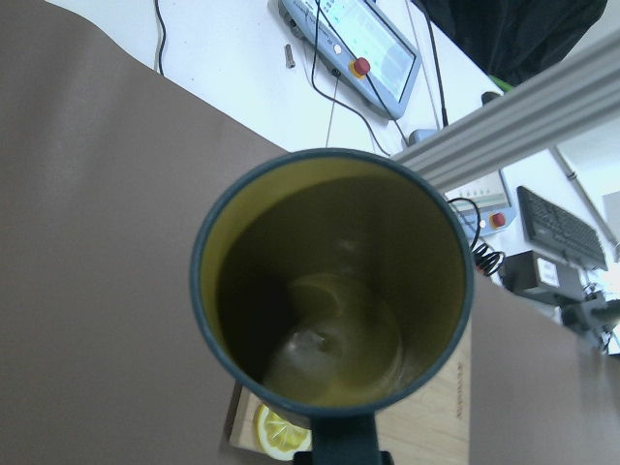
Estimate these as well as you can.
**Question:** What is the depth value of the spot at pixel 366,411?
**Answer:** 4 in

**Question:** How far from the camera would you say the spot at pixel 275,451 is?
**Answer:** 15 in

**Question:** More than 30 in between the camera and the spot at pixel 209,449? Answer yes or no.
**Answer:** No

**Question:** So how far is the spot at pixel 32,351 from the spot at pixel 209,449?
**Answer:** 6 in

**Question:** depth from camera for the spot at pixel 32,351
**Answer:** 12 in

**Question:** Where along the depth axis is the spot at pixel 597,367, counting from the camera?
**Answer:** 35 in

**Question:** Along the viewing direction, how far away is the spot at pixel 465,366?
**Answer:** 23 in

